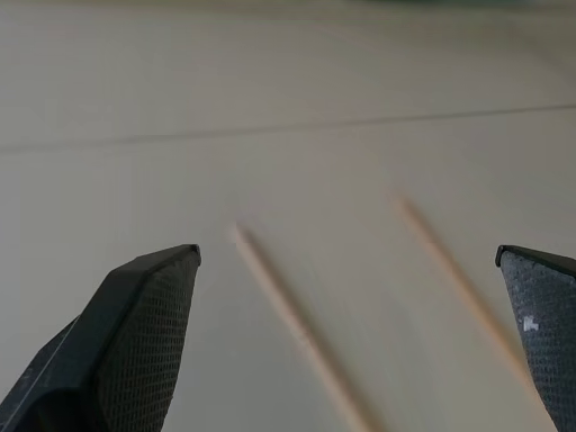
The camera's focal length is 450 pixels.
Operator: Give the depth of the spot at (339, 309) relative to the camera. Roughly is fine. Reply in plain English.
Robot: About 0.20 m from the camera.
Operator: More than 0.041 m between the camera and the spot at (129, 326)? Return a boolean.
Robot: true
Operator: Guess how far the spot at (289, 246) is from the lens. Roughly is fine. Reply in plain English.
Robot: About 0.22 m.
